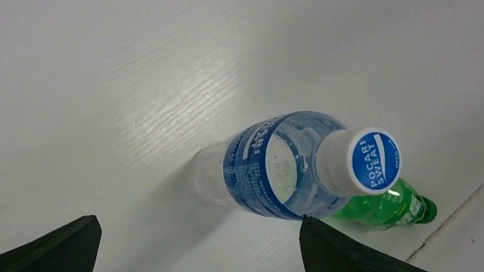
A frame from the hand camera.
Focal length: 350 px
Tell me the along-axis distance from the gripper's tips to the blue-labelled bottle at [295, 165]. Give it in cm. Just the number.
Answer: 3.7
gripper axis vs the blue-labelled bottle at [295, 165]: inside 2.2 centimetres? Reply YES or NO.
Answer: NO
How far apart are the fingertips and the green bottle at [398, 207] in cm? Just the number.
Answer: 26.3
